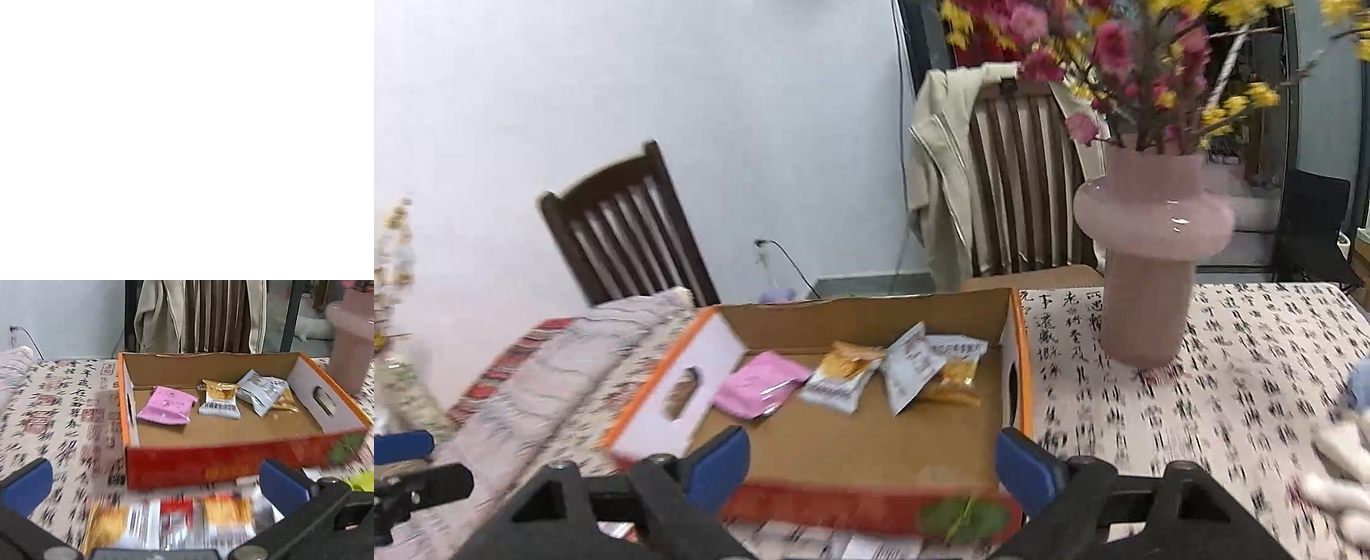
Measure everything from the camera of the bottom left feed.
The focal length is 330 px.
* **farther object (the pink vase at pixel (359, 340) | the open orange cardboard box at pixel (184, 467)):** The pink vase
* **the pink packet at pixel (167, 406) depth estimate:** 46.4 cm
* **grip width for the pink packet at pixel (167, 406):** 6.4 cm
* **real distance the open orange cardboard box at pixel (184, 467) to the pink packet at pixel (167, 406):** 13.8 cm
